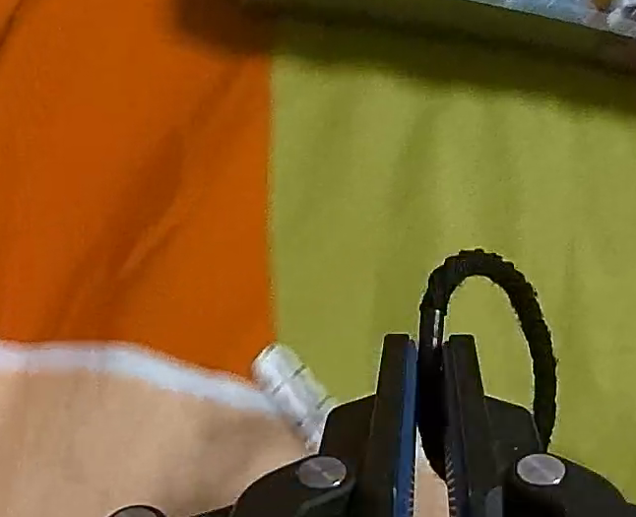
**Question:** Pixel (340,205) nearer to the lens than pixel (491,260)?
[A] No [B] Yes
**Answer:** A

**Question:** How much farther off is pixel (412,163) than pixel (7,362)?
[A] 16.1 centimeters [B] 3.5 centimeters [C] 7.5 centimeters [D] 34.4 centimeters
**Answer:** C

**Question:** Quick one: depth of pixel (17,314)?
[A] 9.2 centimeters [B] 18.3 centimeters [C] 4.7 centimeters
**Answer:** B

**Question:** What is the distance between pixel (491,260) and pixel (7,362), measured point to point?
[A] 15.1 centimeters [B] 1.5 centimeters [C] 3.3 centimeters [D] 7.0 centimeters
**Answer:** A

